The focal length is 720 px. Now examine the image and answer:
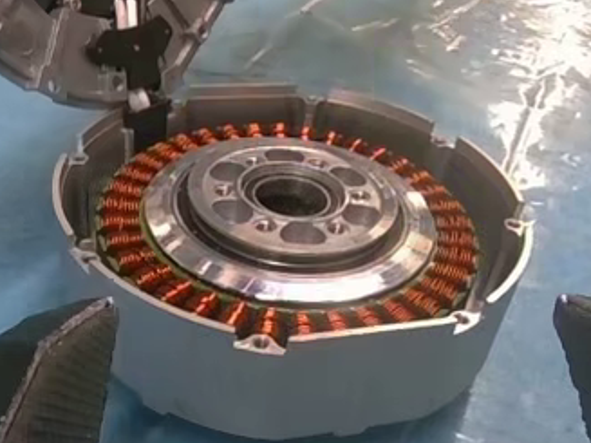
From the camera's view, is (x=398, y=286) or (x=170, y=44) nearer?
(x=398, y=286)

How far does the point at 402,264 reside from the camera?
0.141 metres

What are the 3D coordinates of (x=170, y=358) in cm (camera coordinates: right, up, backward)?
(-2.1, -2.3, -11.8)

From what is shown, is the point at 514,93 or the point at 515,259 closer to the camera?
the point at 515,259

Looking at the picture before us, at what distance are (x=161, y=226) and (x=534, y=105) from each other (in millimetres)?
183

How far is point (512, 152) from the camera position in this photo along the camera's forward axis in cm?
24.3

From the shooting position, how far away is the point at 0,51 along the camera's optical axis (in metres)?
0.140

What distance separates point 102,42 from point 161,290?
63mm

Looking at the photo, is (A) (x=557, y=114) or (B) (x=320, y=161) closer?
(B) (x=320, y=161)

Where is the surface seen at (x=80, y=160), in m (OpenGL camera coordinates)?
(-0.046, 0.013, -0.151)

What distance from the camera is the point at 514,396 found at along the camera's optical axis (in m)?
0.153

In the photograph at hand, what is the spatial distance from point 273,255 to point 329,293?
0.042 ft

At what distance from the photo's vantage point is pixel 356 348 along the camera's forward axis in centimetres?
11.5

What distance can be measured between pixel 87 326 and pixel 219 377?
32mm

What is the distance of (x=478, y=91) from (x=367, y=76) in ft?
0.140

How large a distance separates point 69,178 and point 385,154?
0.077m

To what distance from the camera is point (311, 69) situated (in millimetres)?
280

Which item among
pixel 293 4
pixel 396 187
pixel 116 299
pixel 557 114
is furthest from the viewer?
pixel 293 4

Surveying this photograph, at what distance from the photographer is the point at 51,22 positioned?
149 mm

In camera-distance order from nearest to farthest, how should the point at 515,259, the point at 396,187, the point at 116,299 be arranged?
1. the point at 116,299
2. the point at 515,259
3. the point at 396,187

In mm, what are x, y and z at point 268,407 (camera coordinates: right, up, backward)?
(-5, -32, -120)

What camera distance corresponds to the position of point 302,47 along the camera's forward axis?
296 millimetres

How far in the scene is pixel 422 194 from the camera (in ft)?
0.547
